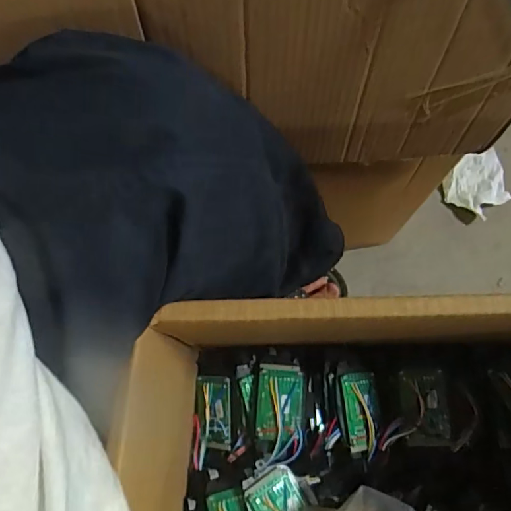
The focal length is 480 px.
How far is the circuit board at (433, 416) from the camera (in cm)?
50.8
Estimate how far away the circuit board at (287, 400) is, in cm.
54.0
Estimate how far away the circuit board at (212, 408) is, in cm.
56.3
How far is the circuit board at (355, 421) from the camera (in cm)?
52.4
